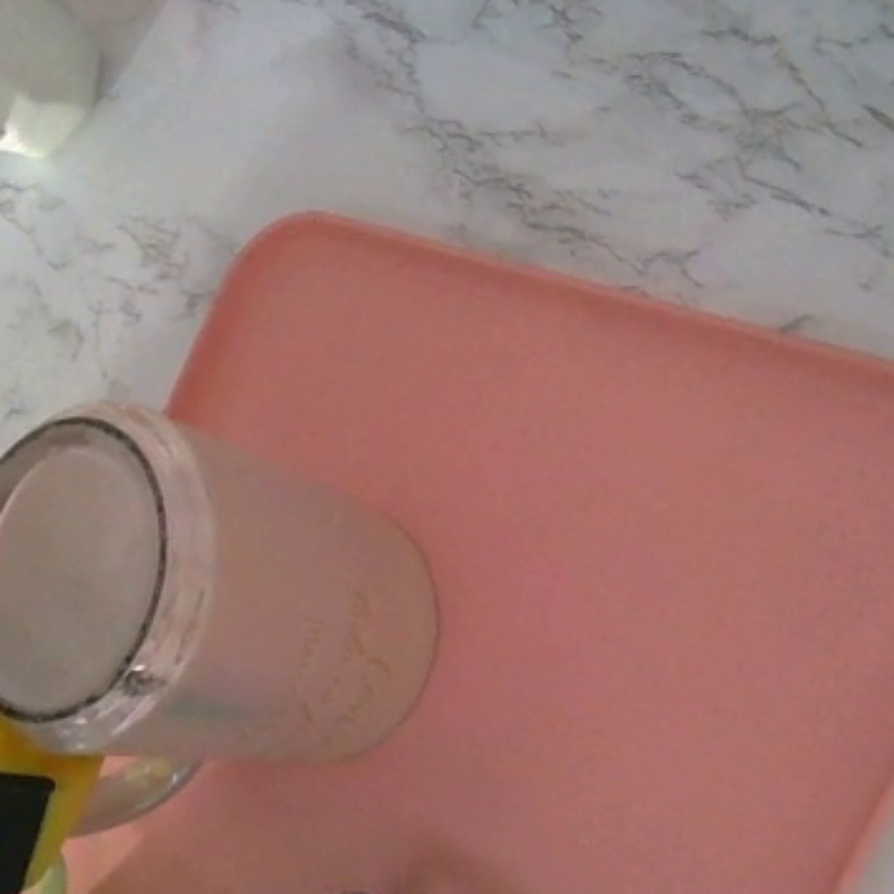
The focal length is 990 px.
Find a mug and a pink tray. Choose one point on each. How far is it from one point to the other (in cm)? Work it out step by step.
Mug: pixel (244, 616), depth ≈ 22.9 cm
Pink tray: pixel (696, 558), depth ≈ 26.9 cm
Offset in the image plane ≈ 11.9 cm
Depth offset = 26.9 - 22.9 = 4.0 cm
Straight-line distance = √(offset in the image plane² + depth offset²) = √(11.9² + 4.0²) = 12.6 cm
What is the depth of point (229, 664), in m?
0.228
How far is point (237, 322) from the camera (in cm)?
36.8
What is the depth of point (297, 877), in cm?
31.8
